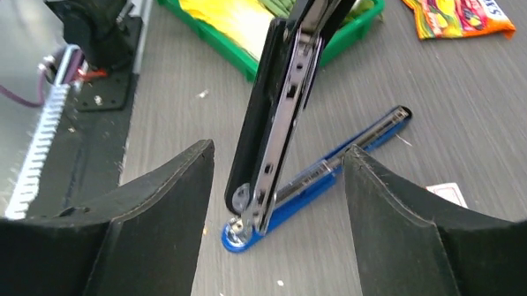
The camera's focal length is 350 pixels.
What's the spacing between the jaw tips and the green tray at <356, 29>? approx. 421 mm
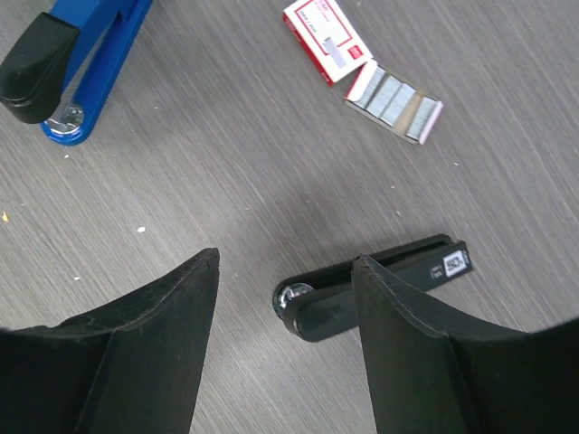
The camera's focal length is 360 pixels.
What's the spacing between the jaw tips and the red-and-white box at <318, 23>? approx. 210 mm
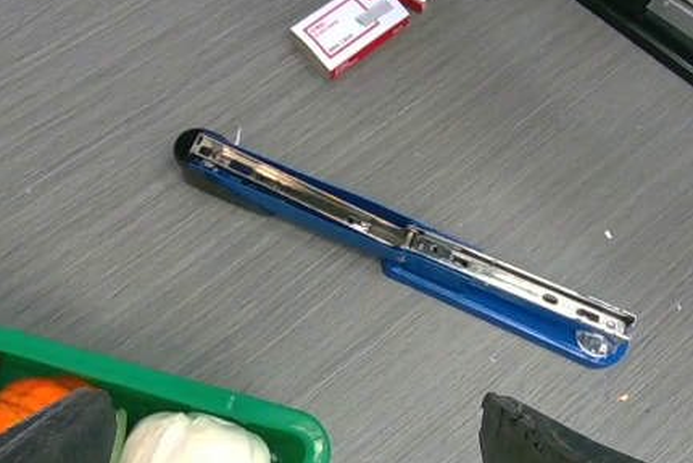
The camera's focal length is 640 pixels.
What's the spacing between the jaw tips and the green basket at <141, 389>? approx. 161 mm
